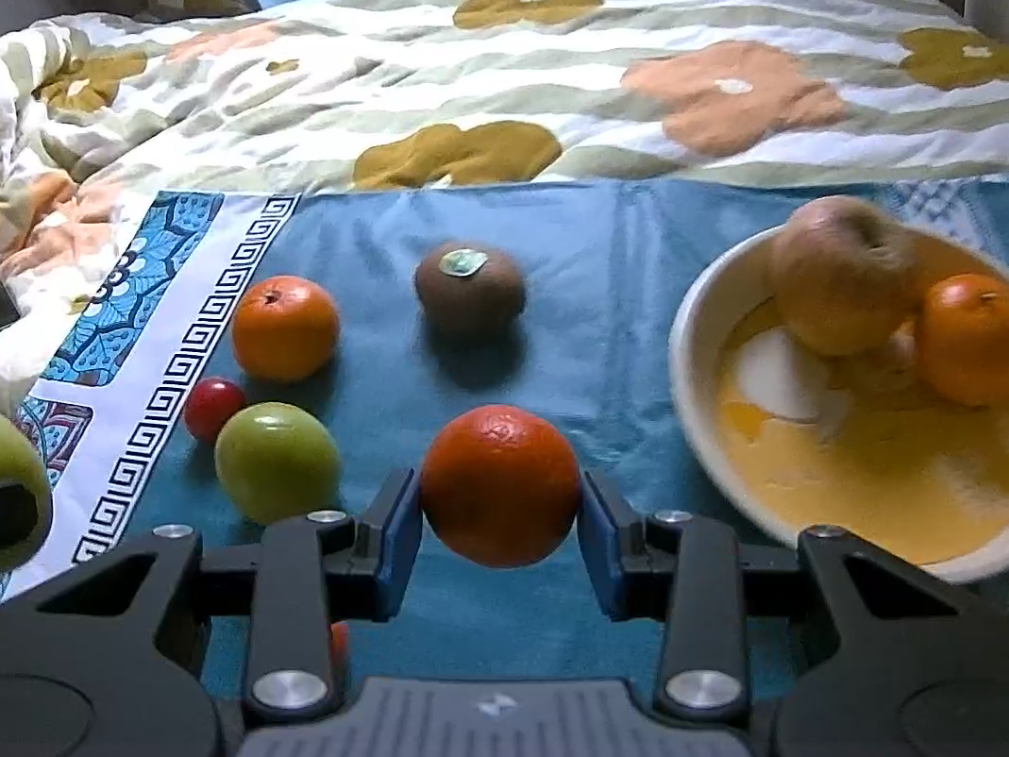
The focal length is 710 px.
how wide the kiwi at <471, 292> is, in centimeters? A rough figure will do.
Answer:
6 centimeters wide.
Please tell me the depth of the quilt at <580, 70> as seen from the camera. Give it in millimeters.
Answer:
932 millimeters, roughly.
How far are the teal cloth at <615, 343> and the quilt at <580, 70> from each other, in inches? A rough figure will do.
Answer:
approx 27 inches
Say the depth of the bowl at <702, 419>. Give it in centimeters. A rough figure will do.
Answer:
Looks like 27 centimeters.
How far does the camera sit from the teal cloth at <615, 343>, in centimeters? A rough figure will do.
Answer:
Close to 35 centimeters.
